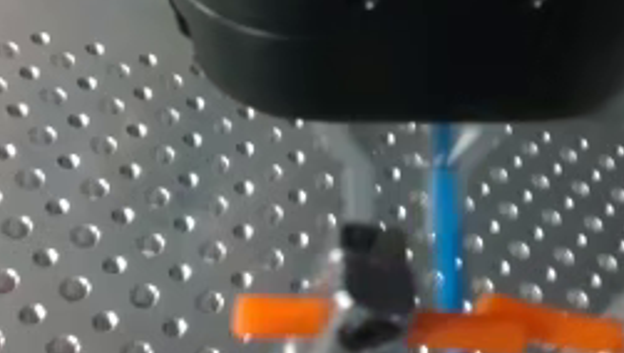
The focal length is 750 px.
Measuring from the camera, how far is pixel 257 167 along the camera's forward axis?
282 mm

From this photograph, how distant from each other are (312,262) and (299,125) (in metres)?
0.066

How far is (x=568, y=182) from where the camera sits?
327mm

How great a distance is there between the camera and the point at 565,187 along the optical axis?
1.063 feet

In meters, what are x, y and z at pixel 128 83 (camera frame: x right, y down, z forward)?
(-0.070, -0.036, 0.292)

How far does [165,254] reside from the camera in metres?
0.246

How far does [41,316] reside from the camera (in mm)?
223

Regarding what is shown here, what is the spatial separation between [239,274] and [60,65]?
0.364 ft

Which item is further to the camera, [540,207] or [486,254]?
[540,207]

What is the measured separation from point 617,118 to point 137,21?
0.766 feet

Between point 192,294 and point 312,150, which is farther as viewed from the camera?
point 312,150

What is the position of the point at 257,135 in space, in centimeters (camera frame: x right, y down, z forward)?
(-2.1, -1.6, 29.3)

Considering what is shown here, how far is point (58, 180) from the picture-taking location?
25.4 cm

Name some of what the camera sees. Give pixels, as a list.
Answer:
- fork clip (458,331)

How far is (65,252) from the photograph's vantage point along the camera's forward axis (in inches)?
9.31

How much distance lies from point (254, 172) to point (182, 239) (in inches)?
1.65

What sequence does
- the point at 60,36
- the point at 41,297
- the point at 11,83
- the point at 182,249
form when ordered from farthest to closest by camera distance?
the point at 60,36, the point at 11,83, the point at 182,249, the point at 41,297

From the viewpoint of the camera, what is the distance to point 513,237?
29.6 centimetres
